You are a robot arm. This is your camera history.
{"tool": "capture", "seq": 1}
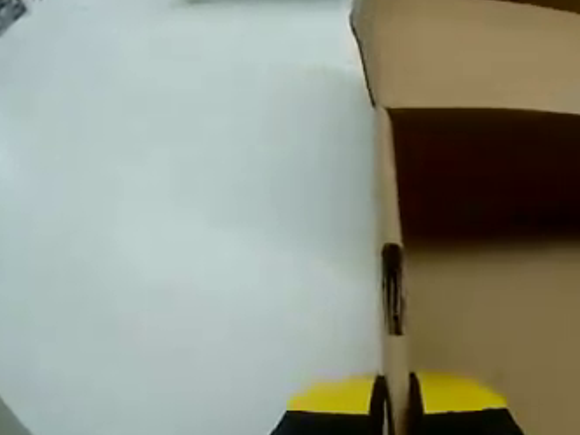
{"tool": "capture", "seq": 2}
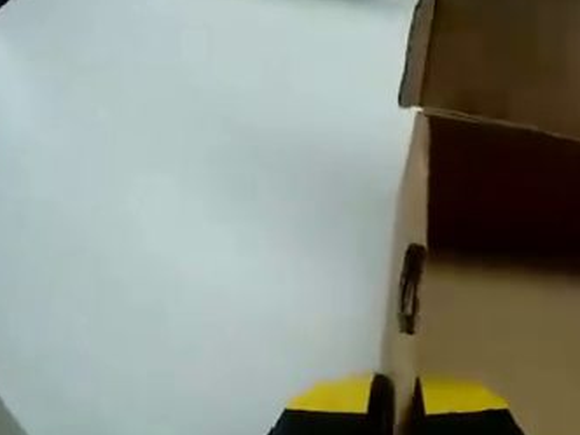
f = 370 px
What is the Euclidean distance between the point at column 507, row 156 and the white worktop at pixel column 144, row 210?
22.1 cm
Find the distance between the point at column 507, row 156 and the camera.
13.8 cm
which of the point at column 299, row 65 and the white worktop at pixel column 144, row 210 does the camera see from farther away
The point at column 299, row 65
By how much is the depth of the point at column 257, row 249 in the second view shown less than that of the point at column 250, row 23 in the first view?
17.2 cm
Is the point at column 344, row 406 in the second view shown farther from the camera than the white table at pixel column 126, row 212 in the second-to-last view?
Nope
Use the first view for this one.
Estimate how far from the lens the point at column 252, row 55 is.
34.2 cm
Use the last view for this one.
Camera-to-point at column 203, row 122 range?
28.2 cm
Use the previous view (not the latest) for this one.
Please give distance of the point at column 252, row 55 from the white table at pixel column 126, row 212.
19.2 cm
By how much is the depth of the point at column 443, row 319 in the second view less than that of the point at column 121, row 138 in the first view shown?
14.4 cm
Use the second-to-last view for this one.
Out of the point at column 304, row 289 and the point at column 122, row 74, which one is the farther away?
The point at column 122, row 74
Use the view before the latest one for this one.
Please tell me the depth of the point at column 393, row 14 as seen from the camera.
21.6 cm
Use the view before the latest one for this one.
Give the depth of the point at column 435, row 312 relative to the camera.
17.5 cm
